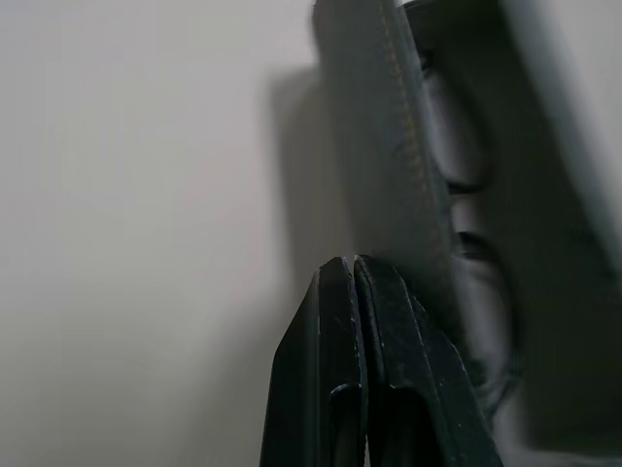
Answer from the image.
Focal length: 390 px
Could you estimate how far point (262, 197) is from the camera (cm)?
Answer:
In this image, the depth of point (262, 197) is roughly 13.2 cm.
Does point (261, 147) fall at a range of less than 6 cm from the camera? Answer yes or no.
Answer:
no
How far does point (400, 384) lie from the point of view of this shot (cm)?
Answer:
Looking through the camera, point (400, 384) is about 5.7 cm away.
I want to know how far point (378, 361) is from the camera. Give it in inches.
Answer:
Point (378, 361) lies at roughly 2.4 in from the camera.
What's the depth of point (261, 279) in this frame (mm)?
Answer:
The distance from the camera to point (261, 279) is 125 mm.
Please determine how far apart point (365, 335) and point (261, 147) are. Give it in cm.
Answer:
The actual distance between point (365, 335) and point (261, 147) is close to 8.9 cm.
